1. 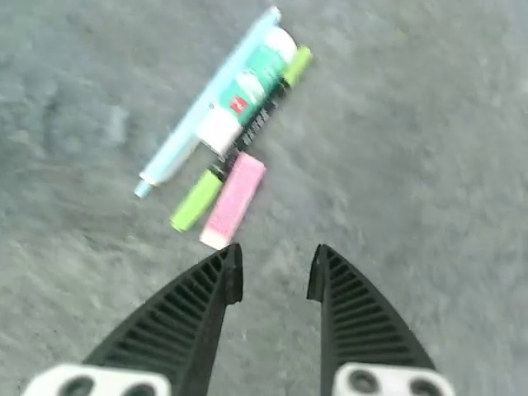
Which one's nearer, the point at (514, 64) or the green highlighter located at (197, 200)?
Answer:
The green highlighter located at (197, 200)
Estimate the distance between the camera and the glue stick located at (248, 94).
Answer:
0.221 m
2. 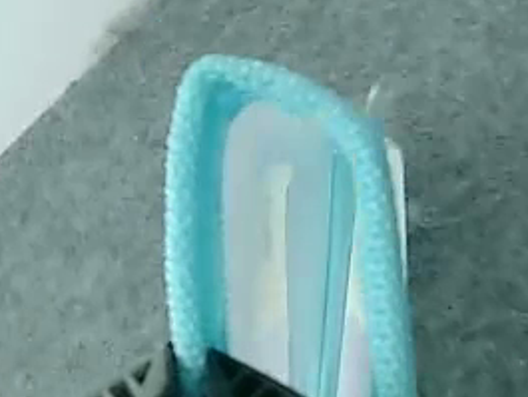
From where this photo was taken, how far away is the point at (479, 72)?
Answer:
0.354 m
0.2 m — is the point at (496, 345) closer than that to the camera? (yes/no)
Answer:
No
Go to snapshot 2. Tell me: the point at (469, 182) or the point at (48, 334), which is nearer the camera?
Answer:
The point at (469, 182)
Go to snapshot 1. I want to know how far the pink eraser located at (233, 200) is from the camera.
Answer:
0.224 m
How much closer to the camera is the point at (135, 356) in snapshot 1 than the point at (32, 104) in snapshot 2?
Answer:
0.421 m
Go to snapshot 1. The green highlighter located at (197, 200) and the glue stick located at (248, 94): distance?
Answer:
0.071 m
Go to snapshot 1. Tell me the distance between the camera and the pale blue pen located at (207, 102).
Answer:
0.225 m
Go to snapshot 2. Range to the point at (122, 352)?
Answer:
0.387 m
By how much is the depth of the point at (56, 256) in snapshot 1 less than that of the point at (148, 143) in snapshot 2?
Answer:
0.211 m
